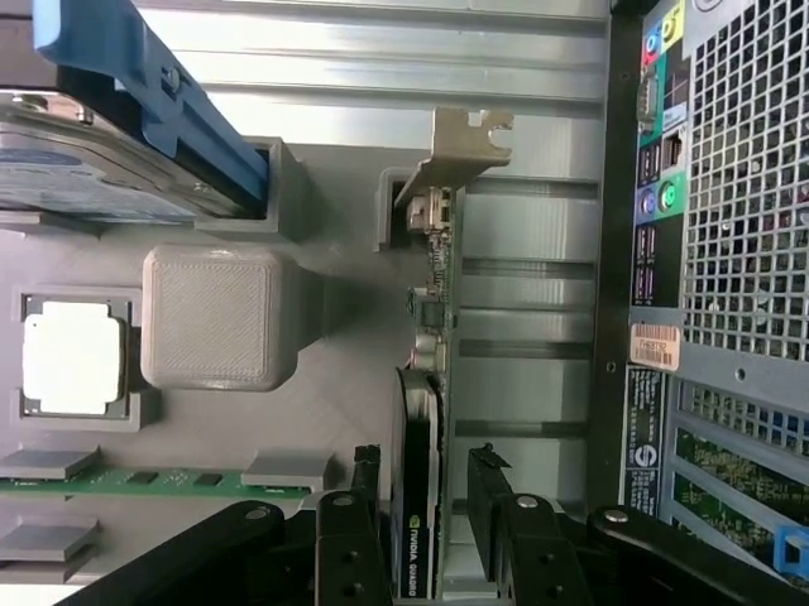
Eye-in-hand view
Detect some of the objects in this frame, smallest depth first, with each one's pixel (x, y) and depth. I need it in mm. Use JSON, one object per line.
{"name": "hard drive", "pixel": [57, 155], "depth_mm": 117}
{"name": "gray plastic holder", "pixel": [290, 195], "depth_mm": 210}
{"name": "gray plastic holder", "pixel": [27, 462], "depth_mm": 215}
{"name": "green RAM stick", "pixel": [100, 480], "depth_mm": 218}
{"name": "gray plastic holder", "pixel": [42, 538], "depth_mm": 222}
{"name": "gray plastic holder", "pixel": [138, 407], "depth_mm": 223}
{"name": "gray plastic holder", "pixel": [312, 470], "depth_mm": 224}

